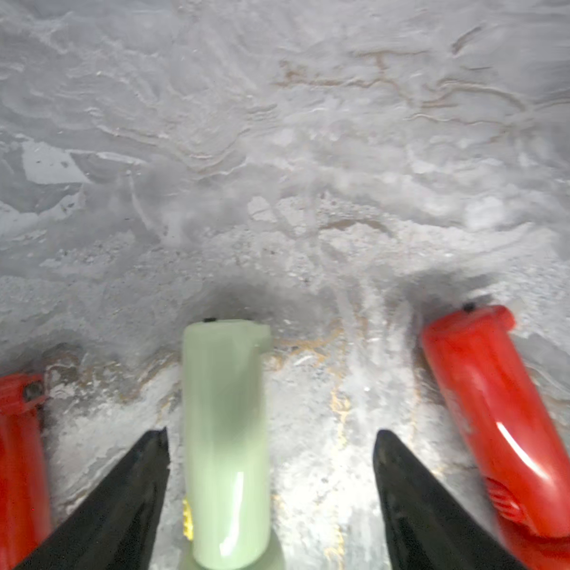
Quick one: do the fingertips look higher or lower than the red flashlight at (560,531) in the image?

higher

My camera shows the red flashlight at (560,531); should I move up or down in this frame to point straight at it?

down

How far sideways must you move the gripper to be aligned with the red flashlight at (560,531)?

12.0 centimetres right

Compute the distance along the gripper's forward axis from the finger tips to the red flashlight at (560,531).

1.0 centimetres

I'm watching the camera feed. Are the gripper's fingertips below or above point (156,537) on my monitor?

above

